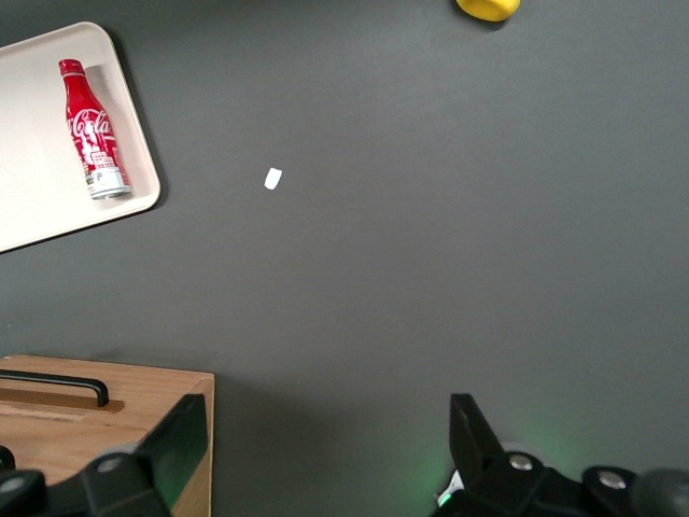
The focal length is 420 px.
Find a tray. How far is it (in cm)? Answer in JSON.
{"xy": [32, 220], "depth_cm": 62.3}
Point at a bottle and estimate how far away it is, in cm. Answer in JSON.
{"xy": [90, 126], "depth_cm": 56.2}
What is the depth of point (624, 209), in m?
0.595
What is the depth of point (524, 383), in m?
0.635
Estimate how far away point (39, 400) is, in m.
0.530
